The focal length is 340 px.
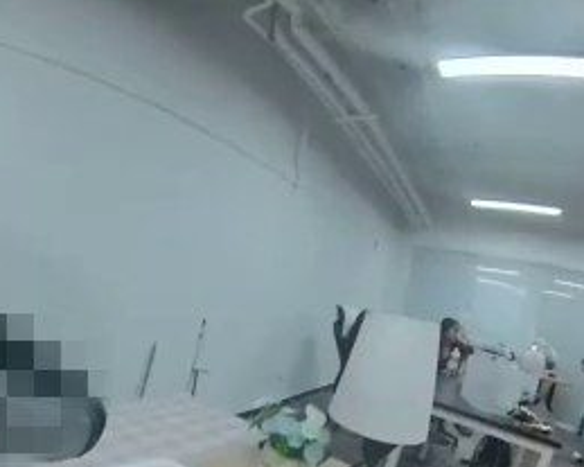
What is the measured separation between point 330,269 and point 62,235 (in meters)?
2.674

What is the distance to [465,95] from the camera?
325.8 centimetres

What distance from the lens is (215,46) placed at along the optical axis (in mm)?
2274

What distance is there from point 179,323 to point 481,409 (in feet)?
5.763

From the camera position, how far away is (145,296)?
1735 millimetres

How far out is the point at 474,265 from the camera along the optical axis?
16.123ft

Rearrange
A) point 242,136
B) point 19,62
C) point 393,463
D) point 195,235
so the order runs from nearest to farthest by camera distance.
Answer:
point 19,62 → point 393,463 → point 195,235 → point 242,136

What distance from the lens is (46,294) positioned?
1255 mm

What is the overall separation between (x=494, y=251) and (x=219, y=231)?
4.185 metres

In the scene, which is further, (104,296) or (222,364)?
(222,364)

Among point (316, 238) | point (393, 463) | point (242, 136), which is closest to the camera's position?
point (393, 463)

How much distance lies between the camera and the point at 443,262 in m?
5.171

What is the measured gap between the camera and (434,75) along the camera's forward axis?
122.21 inches

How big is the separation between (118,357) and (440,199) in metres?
5.217

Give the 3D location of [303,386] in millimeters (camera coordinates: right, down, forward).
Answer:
(171, 1521, 3272)

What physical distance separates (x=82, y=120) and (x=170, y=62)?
2.331 ft

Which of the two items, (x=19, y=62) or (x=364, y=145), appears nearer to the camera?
(x=19, y=62)

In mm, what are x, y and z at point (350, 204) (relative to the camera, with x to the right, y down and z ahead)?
(635, -324, 3961)

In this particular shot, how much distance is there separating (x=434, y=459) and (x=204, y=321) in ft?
7.272

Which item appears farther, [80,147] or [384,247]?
[384,247]

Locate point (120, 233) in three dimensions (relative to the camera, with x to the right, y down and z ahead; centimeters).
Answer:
(-85.9, -3.9, 163.2)

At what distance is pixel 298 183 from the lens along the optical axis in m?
3.079

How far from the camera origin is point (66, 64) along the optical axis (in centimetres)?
142.3
